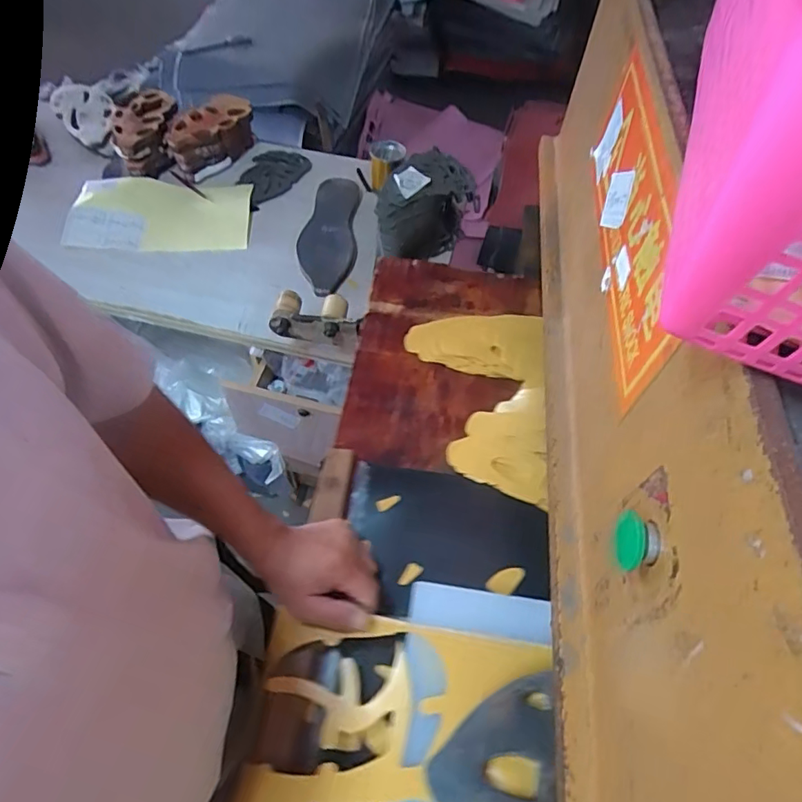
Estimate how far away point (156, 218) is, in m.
1.111
